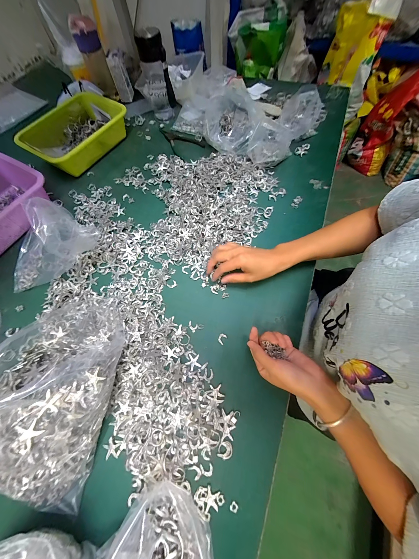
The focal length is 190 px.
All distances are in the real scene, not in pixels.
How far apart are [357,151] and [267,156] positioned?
56.65 inches

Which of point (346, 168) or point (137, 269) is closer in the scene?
point (137, 269)

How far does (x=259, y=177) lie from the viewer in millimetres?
510

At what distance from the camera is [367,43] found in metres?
1.024

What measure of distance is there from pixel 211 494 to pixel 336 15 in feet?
6.402

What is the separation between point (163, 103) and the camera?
0.645 metres

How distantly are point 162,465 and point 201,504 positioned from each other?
0.239 feet

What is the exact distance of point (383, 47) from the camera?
1064 millimetres

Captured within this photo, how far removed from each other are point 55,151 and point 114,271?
0.444m

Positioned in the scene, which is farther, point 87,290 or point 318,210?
point 318,210

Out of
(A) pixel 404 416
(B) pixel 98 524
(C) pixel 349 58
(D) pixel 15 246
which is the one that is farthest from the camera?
(C) pixel 349 58

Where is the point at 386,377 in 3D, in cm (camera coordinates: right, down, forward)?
(15.7, 8.7, 17.3)

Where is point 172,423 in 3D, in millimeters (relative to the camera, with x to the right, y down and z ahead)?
(-58, 226, 305)

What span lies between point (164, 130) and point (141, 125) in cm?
8.6

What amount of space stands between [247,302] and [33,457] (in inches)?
14.17

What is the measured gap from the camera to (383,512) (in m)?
0.237

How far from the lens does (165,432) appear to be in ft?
0.979

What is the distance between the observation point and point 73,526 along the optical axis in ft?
0.875

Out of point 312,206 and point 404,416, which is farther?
point 312,206

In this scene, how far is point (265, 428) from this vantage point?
301mm

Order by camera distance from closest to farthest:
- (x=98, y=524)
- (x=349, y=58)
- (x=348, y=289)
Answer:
(x=348, y=289)
(x=98, y=524)
(x=349, y=58)

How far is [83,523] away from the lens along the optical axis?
0.268 m

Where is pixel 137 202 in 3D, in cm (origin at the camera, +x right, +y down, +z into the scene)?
(-18.7, -20.0, 50.4)
